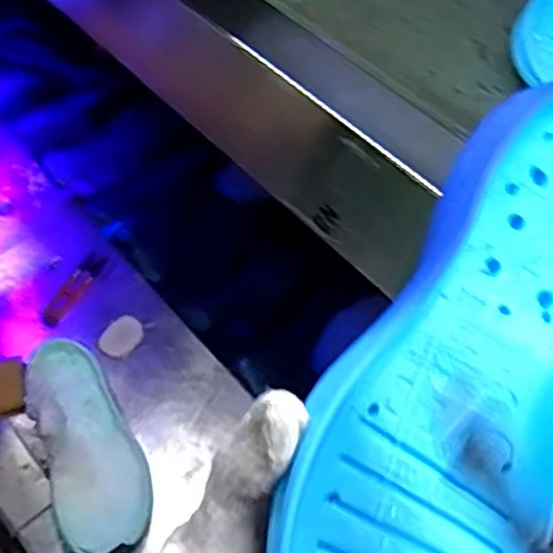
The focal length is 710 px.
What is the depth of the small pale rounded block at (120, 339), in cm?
72.7
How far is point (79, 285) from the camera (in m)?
0.761
